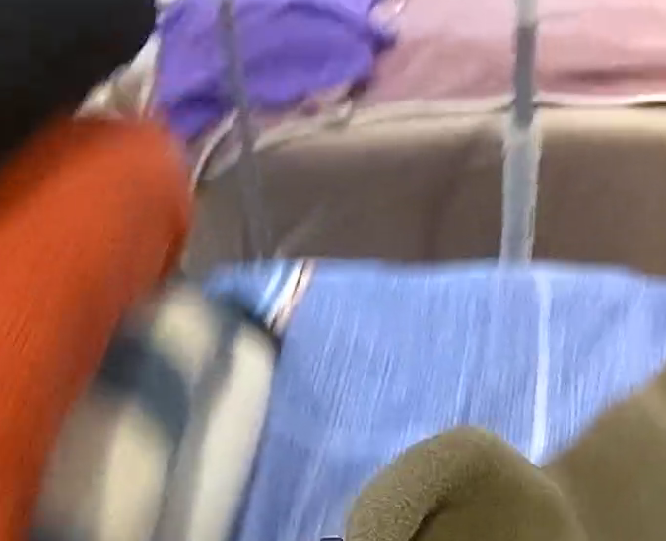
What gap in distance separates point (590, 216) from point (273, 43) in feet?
1.26

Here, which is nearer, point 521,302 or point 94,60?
point 94,60

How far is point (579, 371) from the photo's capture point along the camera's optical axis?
0.37 meters

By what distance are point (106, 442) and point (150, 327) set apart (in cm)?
6.1

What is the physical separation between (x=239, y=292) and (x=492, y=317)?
0.15 meters

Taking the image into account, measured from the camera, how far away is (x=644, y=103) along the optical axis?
0.71 metres

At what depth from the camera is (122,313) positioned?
22.9 cm

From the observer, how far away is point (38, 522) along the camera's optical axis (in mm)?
158

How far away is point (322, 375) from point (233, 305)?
0.253 feet

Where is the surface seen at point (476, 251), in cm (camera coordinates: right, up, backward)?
(15.2, 2.2, -77.8)

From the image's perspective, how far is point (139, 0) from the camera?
247mm

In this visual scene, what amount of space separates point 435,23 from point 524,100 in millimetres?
474

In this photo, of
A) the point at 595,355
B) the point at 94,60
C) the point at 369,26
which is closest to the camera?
the point at 94,60

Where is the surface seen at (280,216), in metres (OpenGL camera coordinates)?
(-0.057, 0.059, -0.793)

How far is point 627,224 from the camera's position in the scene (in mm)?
745

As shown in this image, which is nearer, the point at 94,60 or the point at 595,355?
the point at 94,60

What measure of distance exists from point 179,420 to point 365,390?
15.8 cm

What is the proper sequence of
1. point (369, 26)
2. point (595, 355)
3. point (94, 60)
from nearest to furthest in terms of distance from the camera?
point (94, 60)
point (595, 355)
point (369, 26)

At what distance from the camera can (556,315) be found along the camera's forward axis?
399 millimetres

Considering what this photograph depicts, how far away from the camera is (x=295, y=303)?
43.0cm

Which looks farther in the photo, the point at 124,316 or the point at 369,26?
the point at 369,26

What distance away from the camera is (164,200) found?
26.5 cm

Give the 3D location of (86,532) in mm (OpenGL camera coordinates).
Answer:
(-61, -62, -165)
